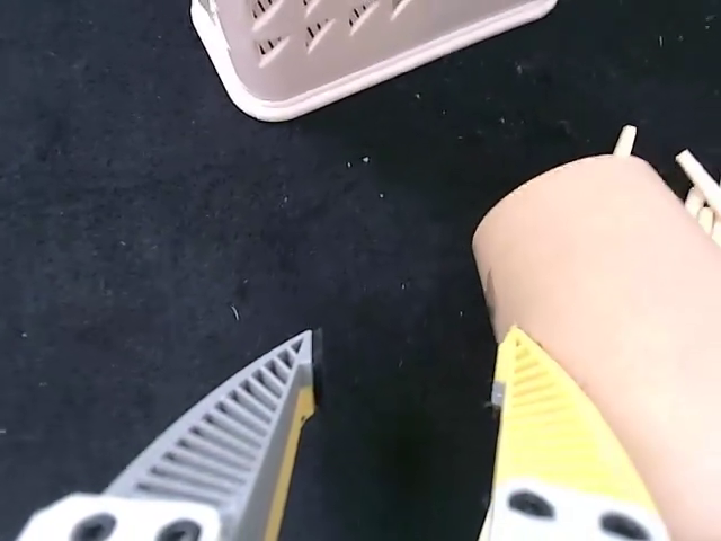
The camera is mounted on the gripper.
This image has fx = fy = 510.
Which is closer: the spot at pixel (339, 299), the spot at pixel (640, 290)? -> The spot at pixel (640, 290)
Which is closer: the spot at pixel (323, 331), the spot at pixel (140, 196)? -> The spot at pixel (323, 331)
Range to the spot at pixel (493, 438) (mm)? -> About 167 mm
Quick one: depth of the spot at pixel (118, 408) (mm)? -> About 180 mm
The spot at pixel (339, 299) to the spot at pixel (217, 318), how far (mm)? -> About 46 mm
What's the distance to the spot at pixel (217, 318) from the camera position (mm)? -> About 190 mm
